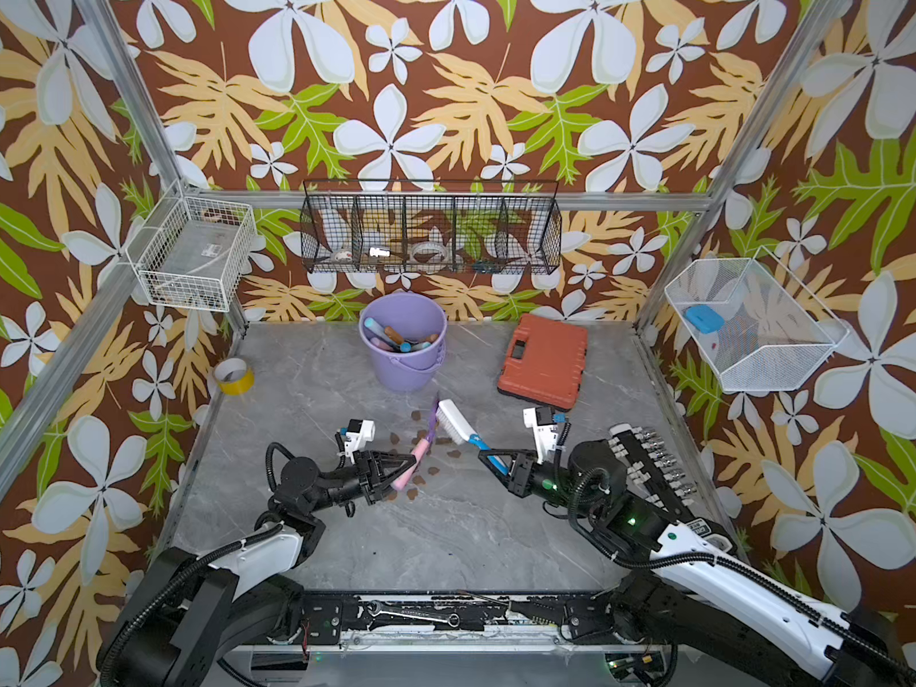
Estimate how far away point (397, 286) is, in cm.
116.7
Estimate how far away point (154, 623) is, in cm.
42.9
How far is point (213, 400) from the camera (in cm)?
111.7
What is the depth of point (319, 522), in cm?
67.2
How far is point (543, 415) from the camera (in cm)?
67.5
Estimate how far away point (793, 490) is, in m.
0.75
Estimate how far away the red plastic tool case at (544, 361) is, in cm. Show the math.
Opposite edges: (504, 351), (584, 371)
True size ≈ 20.5 cm
Size in pixels = √((584 − 504)² + (371 − 351)²) = 82 px
Focal length ≈ 420 px
Depth = focal length × true size ÷ size in pixels = 420 × 20.5 ÷ 82 = 105.0 cm
